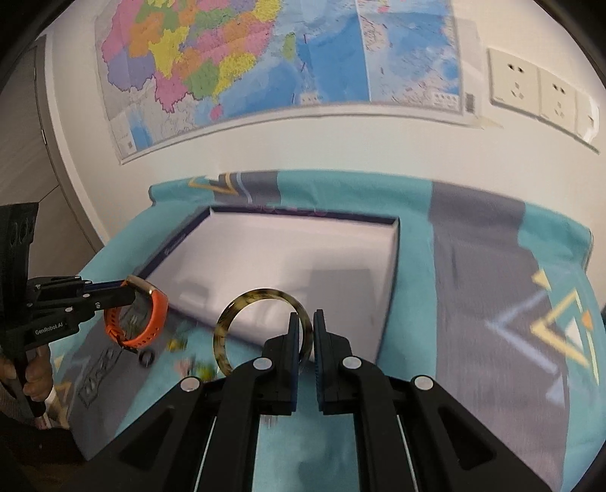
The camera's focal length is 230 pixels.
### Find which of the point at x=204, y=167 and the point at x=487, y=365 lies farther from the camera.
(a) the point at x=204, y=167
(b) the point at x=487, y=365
(a)

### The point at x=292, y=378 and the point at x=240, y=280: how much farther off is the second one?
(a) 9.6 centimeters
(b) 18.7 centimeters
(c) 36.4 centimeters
(b)

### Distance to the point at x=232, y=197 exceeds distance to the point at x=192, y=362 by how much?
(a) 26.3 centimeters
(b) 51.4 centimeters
(a)

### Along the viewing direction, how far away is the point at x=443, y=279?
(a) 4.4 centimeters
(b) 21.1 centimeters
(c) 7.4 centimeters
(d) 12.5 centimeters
(b)

